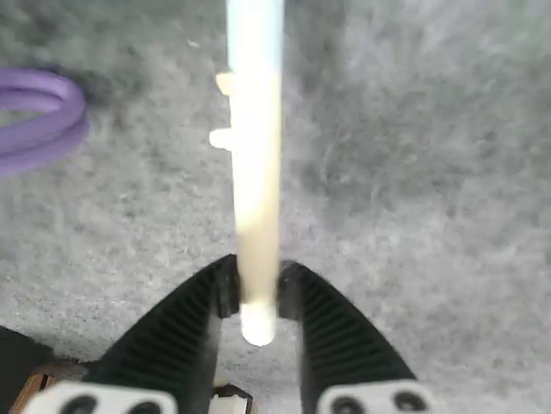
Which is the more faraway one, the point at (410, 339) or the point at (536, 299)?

The point at (410, 339) sits farther back.

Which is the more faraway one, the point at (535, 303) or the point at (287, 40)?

The point at (535, 303) sits farther back.

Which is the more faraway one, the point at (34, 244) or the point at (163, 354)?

The point at (34, 244) sits farther back.

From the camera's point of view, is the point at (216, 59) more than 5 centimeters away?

Yes.

